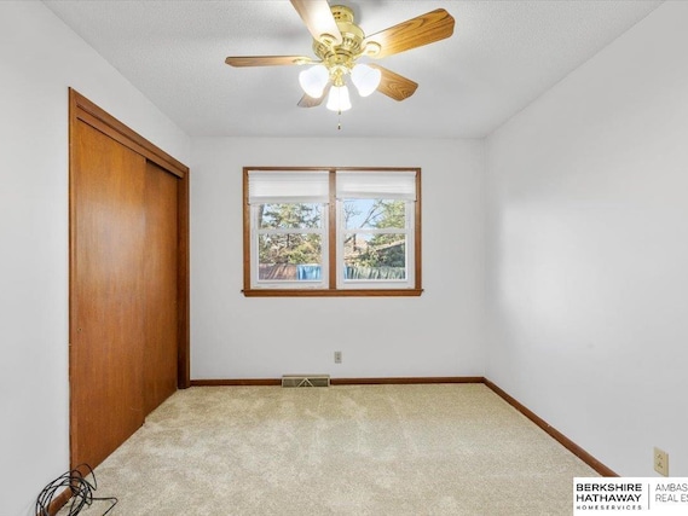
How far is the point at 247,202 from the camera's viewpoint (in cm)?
369

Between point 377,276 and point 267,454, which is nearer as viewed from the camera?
point 267,454

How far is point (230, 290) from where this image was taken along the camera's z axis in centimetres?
367

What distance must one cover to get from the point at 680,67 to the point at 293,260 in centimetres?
314

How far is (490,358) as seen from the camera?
145 inches

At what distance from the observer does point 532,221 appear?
116 inches

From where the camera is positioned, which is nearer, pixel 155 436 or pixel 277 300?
pixel 155 436

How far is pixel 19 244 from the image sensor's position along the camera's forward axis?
160 centimetres

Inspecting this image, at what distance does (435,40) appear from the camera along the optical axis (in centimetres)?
160

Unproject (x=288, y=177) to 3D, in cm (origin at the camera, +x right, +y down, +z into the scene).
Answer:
(-60, -86, 375)

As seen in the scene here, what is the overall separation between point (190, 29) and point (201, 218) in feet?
6.67

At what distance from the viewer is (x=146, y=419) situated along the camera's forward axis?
286cm

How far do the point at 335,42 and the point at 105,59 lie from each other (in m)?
1.62

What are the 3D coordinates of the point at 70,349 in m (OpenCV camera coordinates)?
(-1.51, 0.51, 1.91)

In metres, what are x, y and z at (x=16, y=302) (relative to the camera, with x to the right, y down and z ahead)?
(-1.51, 0.21, 1.58)

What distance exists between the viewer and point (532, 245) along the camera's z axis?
2.94 m

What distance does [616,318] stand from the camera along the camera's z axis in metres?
2.08

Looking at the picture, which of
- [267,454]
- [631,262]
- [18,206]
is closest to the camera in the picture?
[18,206]

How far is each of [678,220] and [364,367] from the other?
9.13ft

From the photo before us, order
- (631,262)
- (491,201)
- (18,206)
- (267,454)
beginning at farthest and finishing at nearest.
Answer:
(491,201)
(267,454)
(631,262)
(18,206)

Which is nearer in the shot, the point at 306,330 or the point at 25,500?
the point at 25,500

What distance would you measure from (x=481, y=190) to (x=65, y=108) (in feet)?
11.8

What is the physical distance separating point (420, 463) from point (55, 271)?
7.90ft
